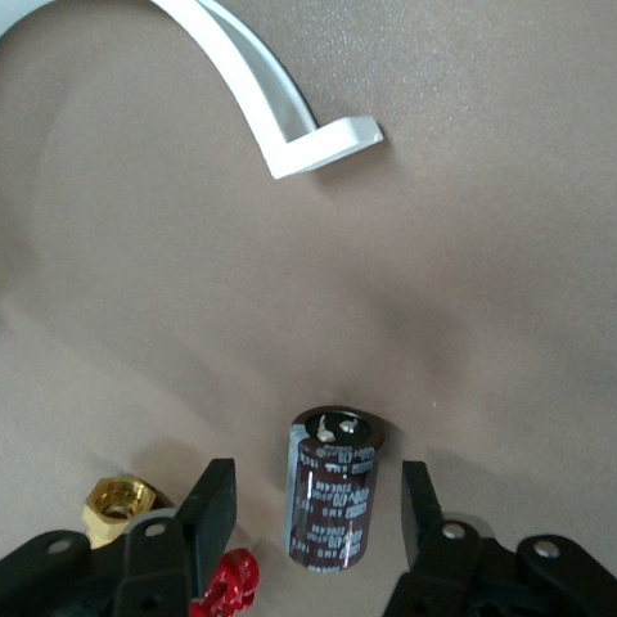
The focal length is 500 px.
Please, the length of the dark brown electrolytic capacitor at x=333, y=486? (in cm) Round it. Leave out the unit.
5
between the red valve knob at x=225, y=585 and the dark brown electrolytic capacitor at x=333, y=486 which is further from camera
red valve knob
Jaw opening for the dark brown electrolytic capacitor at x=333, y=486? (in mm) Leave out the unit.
28
